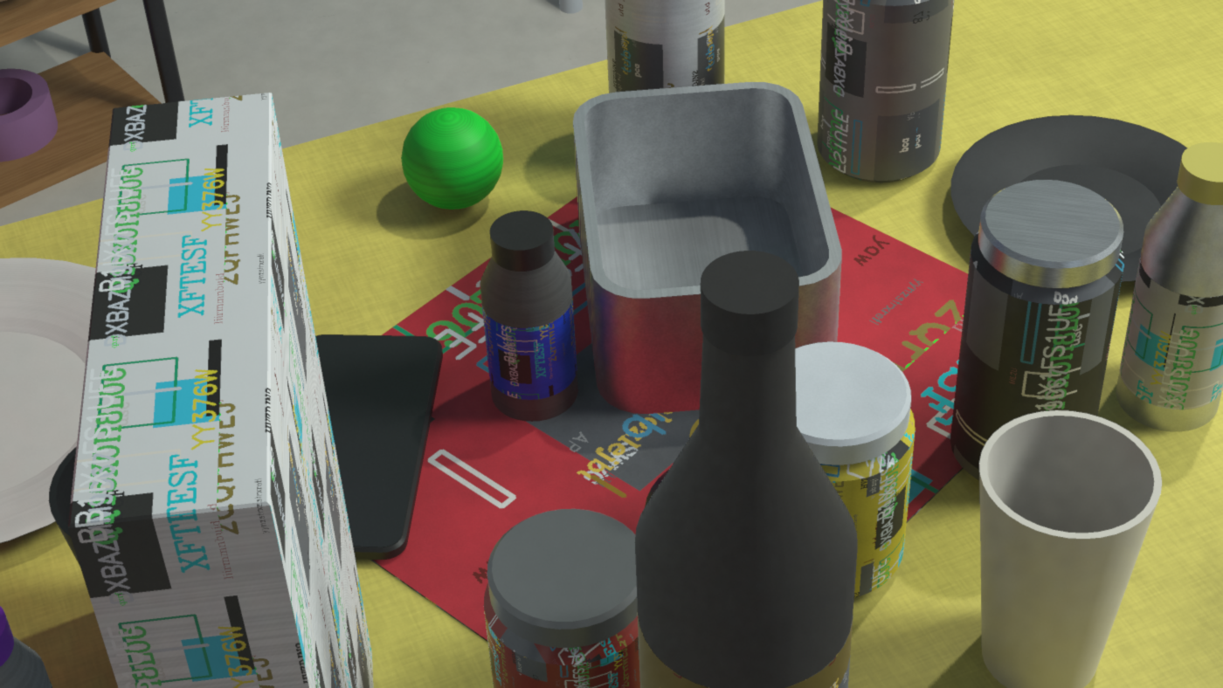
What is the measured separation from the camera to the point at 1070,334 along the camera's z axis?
0.88 m

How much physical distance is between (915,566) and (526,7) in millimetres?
1603

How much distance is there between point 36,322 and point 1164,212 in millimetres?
577

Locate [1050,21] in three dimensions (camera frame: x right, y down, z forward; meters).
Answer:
(0.274, -0.201, 1.251)

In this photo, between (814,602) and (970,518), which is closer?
(814,602)

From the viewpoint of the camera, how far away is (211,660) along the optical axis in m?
0.58

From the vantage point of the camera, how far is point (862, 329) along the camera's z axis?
1040mm

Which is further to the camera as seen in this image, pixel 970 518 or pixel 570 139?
pixel 570 139

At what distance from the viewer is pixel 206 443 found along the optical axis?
562 mm

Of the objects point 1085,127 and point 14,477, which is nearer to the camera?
point 14,477

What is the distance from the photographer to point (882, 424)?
0.84 m

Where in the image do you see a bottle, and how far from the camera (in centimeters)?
[528, 319], 95.3 centimeters

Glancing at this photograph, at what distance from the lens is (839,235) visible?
109.8 centimetres

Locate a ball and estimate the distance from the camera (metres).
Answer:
(452, 158), 1.090 metres

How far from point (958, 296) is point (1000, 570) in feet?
0.88

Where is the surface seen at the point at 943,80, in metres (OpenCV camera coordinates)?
(0.182, -0.145, 1.102)

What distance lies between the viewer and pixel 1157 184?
1.11 meters

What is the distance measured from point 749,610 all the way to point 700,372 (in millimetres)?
335

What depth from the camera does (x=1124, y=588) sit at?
82.3 centimetres
